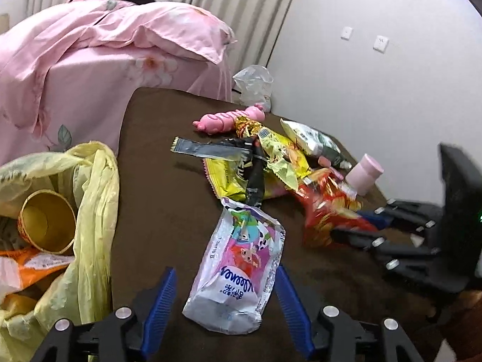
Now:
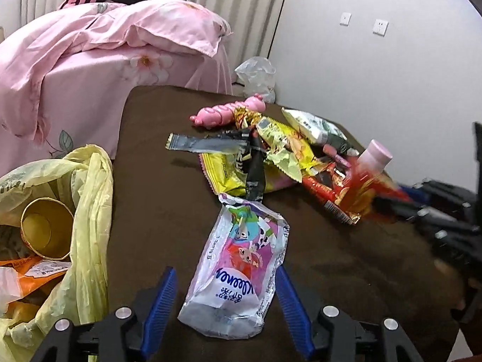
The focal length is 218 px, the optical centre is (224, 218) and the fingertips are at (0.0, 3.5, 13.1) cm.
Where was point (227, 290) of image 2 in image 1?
[230, 287]
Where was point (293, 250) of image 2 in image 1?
[288, 254]
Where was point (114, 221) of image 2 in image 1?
[120, 218]
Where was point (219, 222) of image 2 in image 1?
[220, 225]
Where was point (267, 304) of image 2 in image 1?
[264, 303]
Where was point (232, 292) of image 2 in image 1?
[235, 289]
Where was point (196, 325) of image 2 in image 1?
[199, 320]
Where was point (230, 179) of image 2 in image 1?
[231, 185]
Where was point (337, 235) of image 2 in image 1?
[329, 242]
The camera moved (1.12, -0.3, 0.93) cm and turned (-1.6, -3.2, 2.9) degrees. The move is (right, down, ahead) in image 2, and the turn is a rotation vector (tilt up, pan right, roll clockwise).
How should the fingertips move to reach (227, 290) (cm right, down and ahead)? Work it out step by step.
Match in image 1: (230, 287)
Lens distortion: small
With the camera's turn undone = (230, 287) rotated by (1.6, 3.2, -2.9) degrees = (245, 280)
Shift in x = 245 − 227 = 18 px
Pixels from centre = 245 − 224 = 21 px
Depth = (focal length × move right − pixels from centre × move ahead) / shift = (218 × 1.12 − 21 × 0.93) / 18 = (244.16 − 19.53) / 18 = 224.63 / 18 = 12.5 cm
Right of the camera ≈ 0.2 cm
Down from the camera ≈ 4.3 cm
Offset = (right, down, depth) − fingertips = (0.2, 4.3, 12.5) − (0.0, 3.5, 13.1) = (0.2, 0.8, -0.6) cm
Between the fingers? yes
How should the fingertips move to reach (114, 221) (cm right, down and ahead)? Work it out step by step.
Match in image 1: (120, 218)
Lens distortion: noticeable, but triangulation still works here
With the camera's turn undone = (120, 218) rotated by (1.6, 3.2, -2.9) degrees = (135, 217)
Shift in x = 135 − 114 = 21 px
Pixels from centre = 135 − 224 = -89 px
Depth = (focal length × move right − pixels from centre × move ahead) / shift = (218 × 1.12 − (-89) × 0.93) / 21 = (244.16 − (-82.77)) / 21 = 326.93 / 21 = 15.6 cm
Right of the camera ≈ -8.7 cm
Down from the camera ≈ 0.2 cm
Offset = (right, down, depth) − fingertips = (-8.7, 0.2, 15.6) − (0.0, 3.5, 13.1) = (-8.7, -3.3, 2.5) cm
Between the fingers? no
